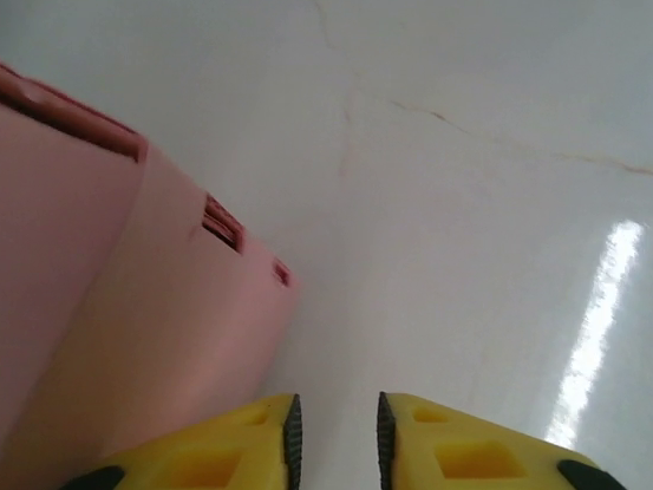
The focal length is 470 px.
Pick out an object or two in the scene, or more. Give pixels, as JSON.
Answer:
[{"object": "box", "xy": [72, 292]}]

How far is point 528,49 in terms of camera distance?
17.9 cm

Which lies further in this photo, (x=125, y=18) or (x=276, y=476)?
(x=125, y=18)

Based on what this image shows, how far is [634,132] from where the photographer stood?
0.170 meters

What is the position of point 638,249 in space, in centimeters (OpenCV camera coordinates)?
(11.0, 0.2, 16.1)

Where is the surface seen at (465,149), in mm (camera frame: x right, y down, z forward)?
(52, -35, 171)

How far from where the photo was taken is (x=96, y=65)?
0.184 metres

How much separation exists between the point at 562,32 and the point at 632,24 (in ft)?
0.091

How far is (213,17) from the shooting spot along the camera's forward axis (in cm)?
18.7

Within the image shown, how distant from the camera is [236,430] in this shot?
2.94 inches

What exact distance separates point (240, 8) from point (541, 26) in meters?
0.120

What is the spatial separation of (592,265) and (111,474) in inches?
6.23

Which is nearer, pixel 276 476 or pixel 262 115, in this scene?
pixel 276 476

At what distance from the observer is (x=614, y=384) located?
15.2cm

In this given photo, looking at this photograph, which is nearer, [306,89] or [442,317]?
[442,317]

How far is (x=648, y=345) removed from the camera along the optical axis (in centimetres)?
15.4

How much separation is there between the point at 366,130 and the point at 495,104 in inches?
1.97

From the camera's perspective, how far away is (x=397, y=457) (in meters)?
0.070
